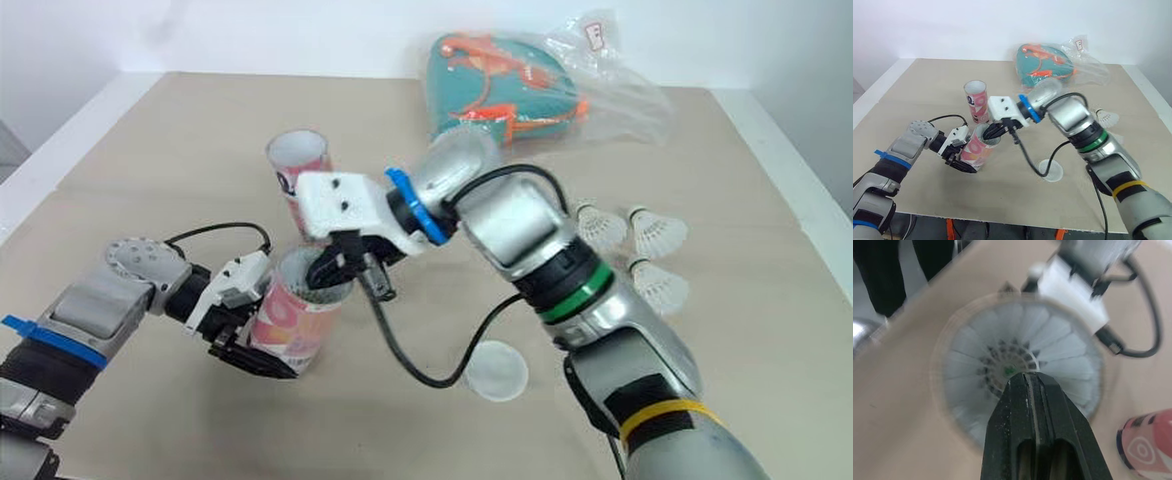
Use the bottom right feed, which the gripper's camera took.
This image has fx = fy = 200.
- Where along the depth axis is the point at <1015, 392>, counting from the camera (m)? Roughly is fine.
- Roughly 0.07 m.
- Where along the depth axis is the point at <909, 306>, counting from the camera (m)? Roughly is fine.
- Roughly 0.24 m.
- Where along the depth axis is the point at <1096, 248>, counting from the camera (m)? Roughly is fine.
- Roughly 0.14 m.
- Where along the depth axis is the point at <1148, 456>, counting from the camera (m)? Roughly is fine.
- Roughly 0.18 m.
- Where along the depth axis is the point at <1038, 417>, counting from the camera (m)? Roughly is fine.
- Roughly 0.06 m.
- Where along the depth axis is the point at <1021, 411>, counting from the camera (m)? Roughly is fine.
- Roughly 0.06 m.
